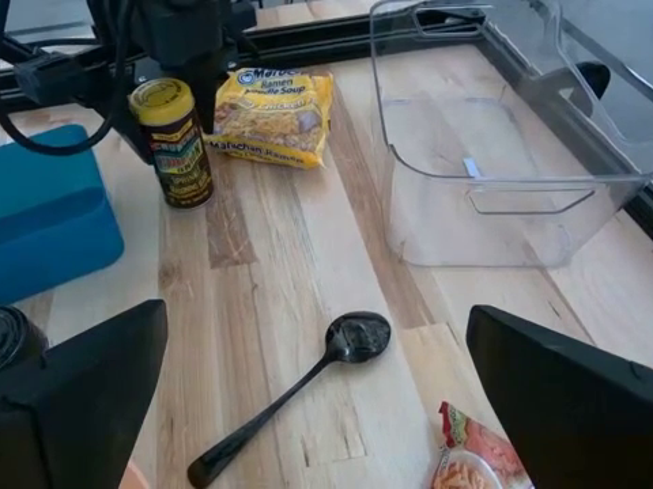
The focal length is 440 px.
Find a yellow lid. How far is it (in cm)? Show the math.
Location: (162, 99)
Edges: (133, 111), (189, 92)
Size in the image = √((189 - 133)² + (111 - 92)²) = 59 px
Real size ≈ 4.4 cm
Distance from the camera = focal length × real size / size in the image = 440 × 4.4 / 59 = 32.8 cm
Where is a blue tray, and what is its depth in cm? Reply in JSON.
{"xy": [29, 196], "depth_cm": 43.1}
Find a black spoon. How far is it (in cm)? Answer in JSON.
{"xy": [358, 332], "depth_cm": 31.7}
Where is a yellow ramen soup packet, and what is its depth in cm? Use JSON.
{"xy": [274, 102], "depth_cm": 44.2}
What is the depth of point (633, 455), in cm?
6.4
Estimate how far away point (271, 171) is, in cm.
44.1
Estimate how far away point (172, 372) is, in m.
0.316
